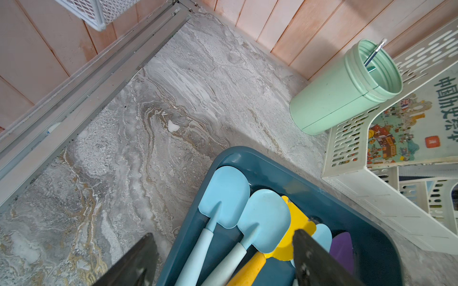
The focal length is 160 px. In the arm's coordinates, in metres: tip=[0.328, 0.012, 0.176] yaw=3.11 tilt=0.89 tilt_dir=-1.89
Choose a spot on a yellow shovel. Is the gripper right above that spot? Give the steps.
Yellow shovel: pixel (245, 276)
Where the gripper would land: (188, 223)
Offset right in the picture ≈ 0.078 m
Offset up in the picture ≈ -0.063 m
Picture right, in the arm's axes = (cos(yaw), sin(yaw)) = (cos(3.11), sin(3.11)) = (-1.000, 0.032)
Picture up, in the arm's axes = (-sin(yaw), cos(yaw)) = (-0.032, -1.000)
Move = offset right * picture right + offset up * picture up = 0.078 * (-1.000, 0.032) + (-0.063) * (-0.032, -1.000) = (-0.076, 0.065) m
Target = tip + move = (0.328, 0.012) + (-0.076, 0.065) = (0.252, 0.077) m
Length of the move = sqrt((-0.076)^2 + 0.065^2) = 0.100 m
Lined up (within 0.02 m)? 0.100 >= 0.02, so no
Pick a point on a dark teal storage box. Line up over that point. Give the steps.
Dark teal storage box: pixel (377, 263)
Where the gripper would land: (188, 223)
Offset right in the picture ≈ 0.306 m
Offset up in the picture ≈ -0.061 m
Picture right, in the arm's axes = (cos(yaw), sin(yaw)) = (cos(3.11), sin(3.11)) = (-1.000, 0.032)
Picture up, in the arm's axes = (-sin(yaw), cos(yaw)) = (-0.032, -1.000)
Move = offset right * picture right + offset up * picture up = 0.306 * (-1.000, 0.032) + (-0.061) * (-0.032, -1.000) = (-0.304, 0.071) m
Target = tip + move = (0.328, 0.012) + (-0.304, 0.071) = (0.024, 0.083) m
Length of the move = sqrt((-0.304)^2 + 0.071^2) = 0.312 m
Lined up already (within 0.02 m)? 0.312 >= 0.02, so no
